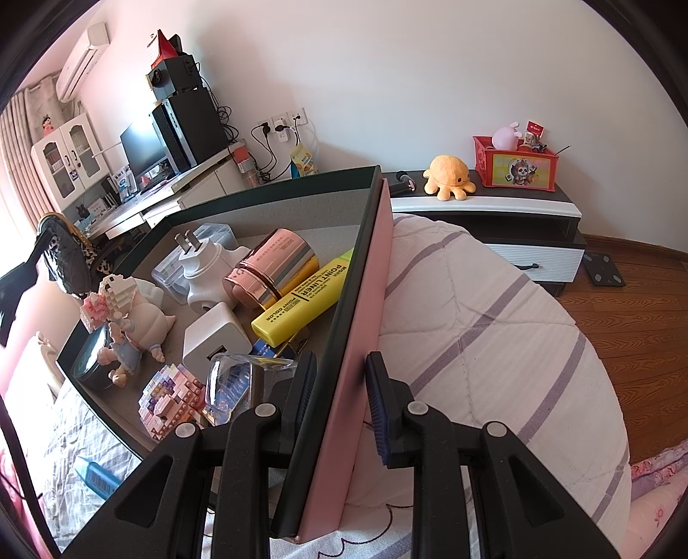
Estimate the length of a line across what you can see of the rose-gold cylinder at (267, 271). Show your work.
Actual size ≈ 5.8 cm
Endpoints: (234, 297), (306, 242)
Apparent size = √((306 − 234)² + (297 − 242)²) = 91 px
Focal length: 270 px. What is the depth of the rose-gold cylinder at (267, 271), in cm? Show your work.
Depth = focal length × actual size ÷ apparent size = 270 × 5.8 ÷ 91 = 17.2 cm
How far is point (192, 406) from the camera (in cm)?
12.4
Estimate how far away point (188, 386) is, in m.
0.130
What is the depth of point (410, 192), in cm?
90.4
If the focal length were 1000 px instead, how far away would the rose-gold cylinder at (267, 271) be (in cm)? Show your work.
Depth = focal length × actual size ÷ apparent size = 1000 × 5.8 ÷ 91 = 63.7 cm
